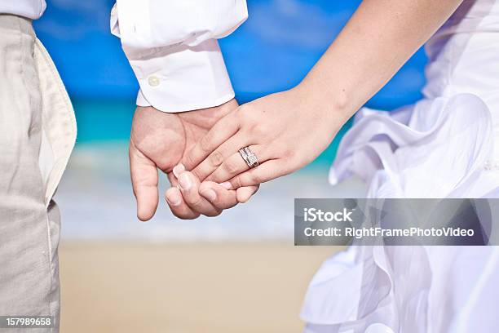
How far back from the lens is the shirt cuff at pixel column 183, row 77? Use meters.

approx. 1.019 m

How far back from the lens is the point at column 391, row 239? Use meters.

approx. 0.979 m

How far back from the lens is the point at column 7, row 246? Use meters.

approx. 0.828 m

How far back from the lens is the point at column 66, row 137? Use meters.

approx. 0.900 m

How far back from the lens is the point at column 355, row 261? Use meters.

approx. 1.080 m

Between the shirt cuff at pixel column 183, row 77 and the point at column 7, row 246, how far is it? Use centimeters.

approx. 28.2 cm

